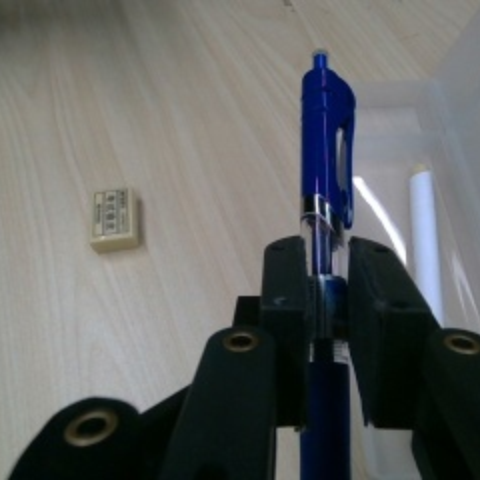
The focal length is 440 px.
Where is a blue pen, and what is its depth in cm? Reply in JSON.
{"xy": [327, 93], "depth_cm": 10.7}
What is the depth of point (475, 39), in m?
0.228
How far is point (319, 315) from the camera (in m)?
0.088
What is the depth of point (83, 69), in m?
0.296
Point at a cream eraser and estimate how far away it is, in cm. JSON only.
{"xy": [115, 205], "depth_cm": 22.8}
